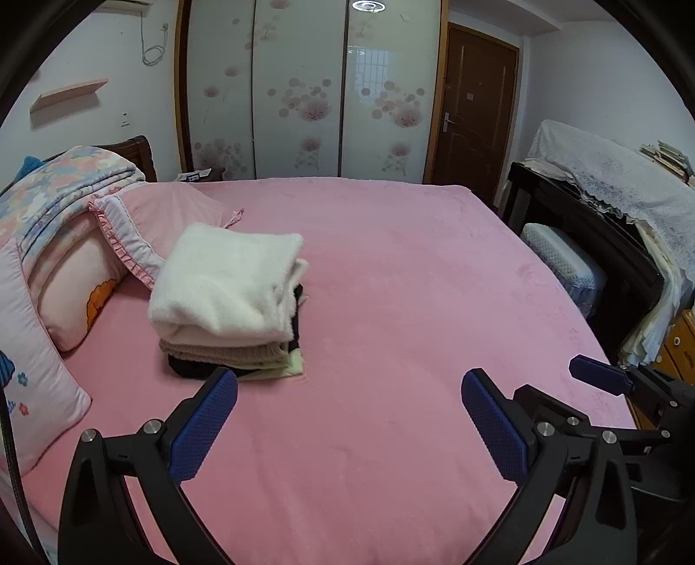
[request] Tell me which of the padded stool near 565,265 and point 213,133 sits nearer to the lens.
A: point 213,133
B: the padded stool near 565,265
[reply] B
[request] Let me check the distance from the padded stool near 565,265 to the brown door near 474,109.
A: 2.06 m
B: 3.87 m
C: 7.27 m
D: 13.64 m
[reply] A
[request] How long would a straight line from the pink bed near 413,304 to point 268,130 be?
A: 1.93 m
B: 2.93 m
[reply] A
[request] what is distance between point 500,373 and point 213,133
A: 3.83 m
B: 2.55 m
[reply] B
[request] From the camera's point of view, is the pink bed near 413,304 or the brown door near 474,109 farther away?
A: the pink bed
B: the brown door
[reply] B
